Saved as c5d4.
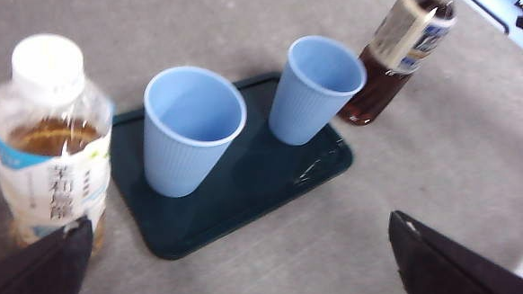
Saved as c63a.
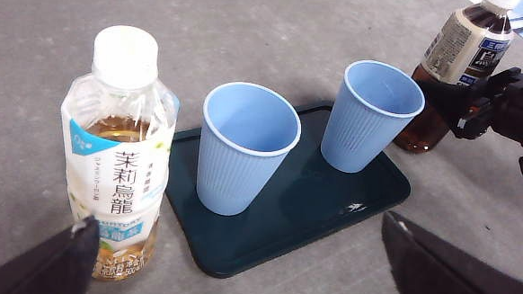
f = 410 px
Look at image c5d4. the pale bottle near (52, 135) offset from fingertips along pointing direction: 86 millimetres
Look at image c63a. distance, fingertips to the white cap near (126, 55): 114 millimetres
